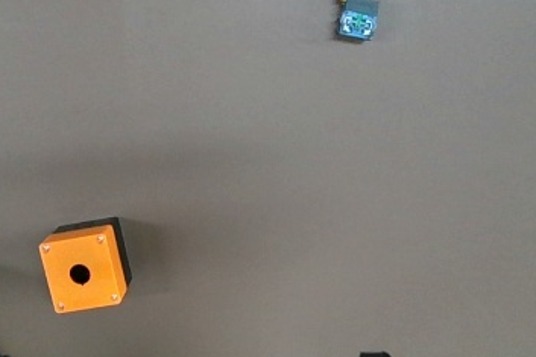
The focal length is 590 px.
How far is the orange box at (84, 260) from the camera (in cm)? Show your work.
Actual size ≈ 9.0 cm
Edge pixels: (77, 224), (94, 308)
Size in the image = √((94 − 77)² + (308 − 224)²) = 86 px
Depth = focal length × actual size / size in the image = 590 × 9.0 / 86 = 61.7 cm
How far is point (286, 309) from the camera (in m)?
0.671
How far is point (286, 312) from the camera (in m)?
0.671
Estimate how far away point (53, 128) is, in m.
0.646
